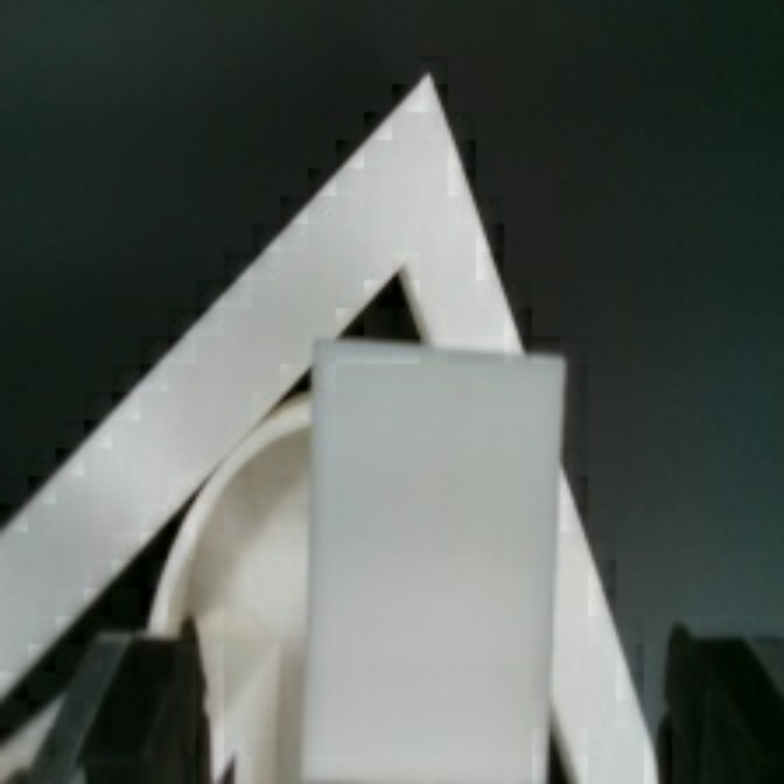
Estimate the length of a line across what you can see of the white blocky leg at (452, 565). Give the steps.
True span: about 3.5 cm
Opposite edges: (308, 561), (553, 569)
Apparent span = sqrt((553 - 308)^2 + (569 - 561)^2) = 245 px
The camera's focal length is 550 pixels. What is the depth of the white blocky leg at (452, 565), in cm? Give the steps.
Depth = focal length * true span / apparent span = 550 * 3.5 / 245 = 7.9 cm
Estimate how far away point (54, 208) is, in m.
0.17
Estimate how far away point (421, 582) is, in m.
0.08
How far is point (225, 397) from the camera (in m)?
0.14
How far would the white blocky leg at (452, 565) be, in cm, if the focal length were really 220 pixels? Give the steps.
Depth = focal length * true span / apparent span = 220 * 3.5 / 245 = 3.1 cm
